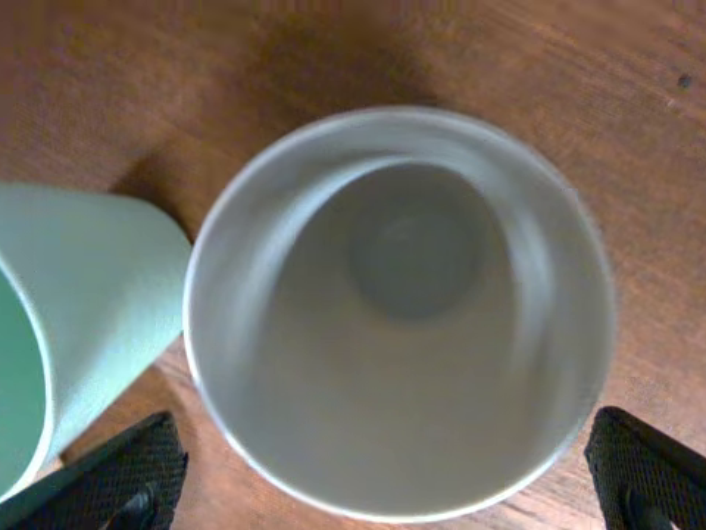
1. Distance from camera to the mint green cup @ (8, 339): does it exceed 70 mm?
Yes
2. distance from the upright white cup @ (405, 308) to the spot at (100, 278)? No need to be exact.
Approximately 91 mm
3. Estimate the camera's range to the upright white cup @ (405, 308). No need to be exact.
Approximately 163 mm
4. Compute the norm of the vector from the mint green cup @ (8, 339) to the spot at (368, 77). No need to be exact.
Approximately 145 mm
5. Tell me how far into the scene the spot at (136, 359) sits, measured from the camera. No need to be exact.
Approximately 141 mm
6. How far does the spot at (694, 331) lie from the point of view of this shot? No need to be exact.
Approximately 154 mm
